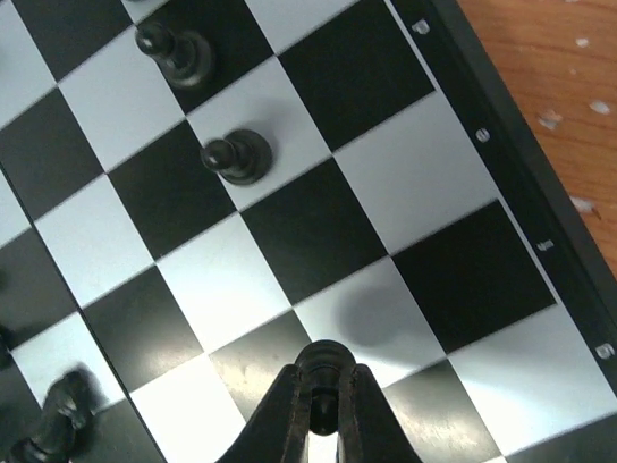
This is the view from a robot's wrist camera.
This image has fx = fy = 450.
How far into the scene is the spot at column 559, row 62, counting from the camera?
12.1 cm.
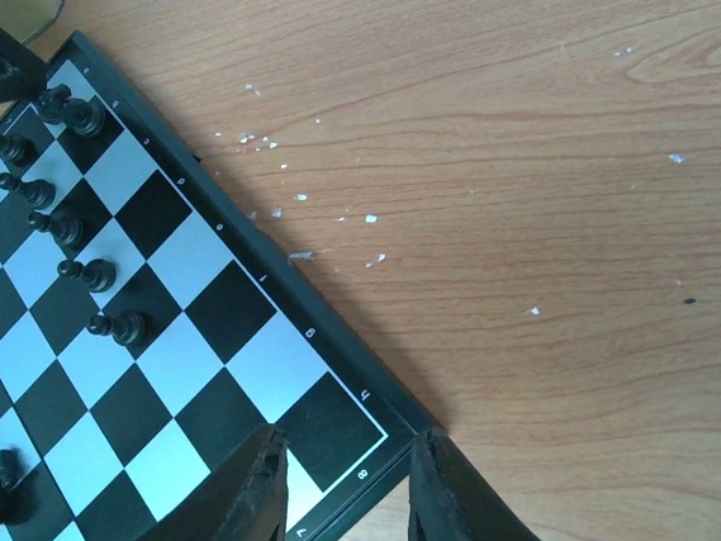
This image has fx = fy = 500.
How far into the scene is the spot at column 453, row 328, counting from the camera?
19.4 cm.
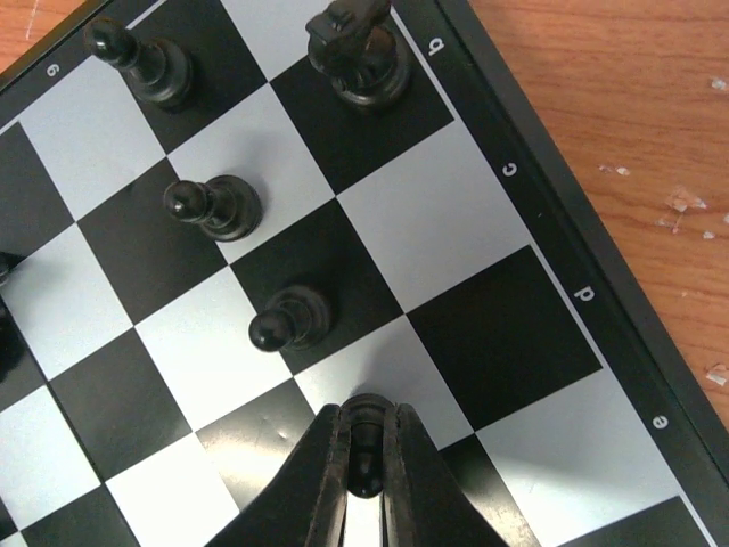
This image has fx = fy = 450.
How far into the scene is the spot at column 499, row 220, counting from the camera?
9.8 cm.
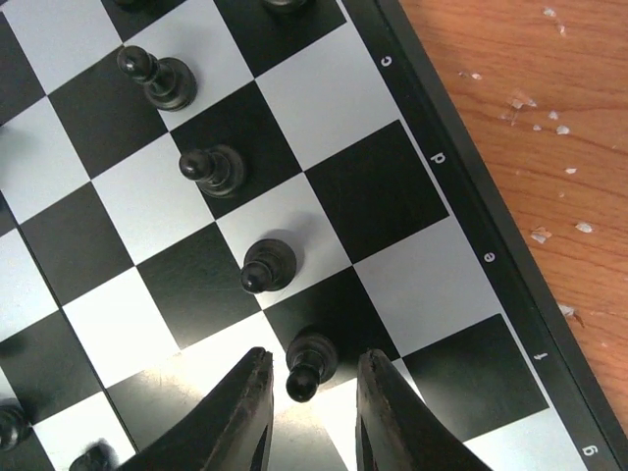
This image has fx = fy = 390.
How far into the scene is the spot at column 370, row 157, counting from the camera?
11.2 cm.
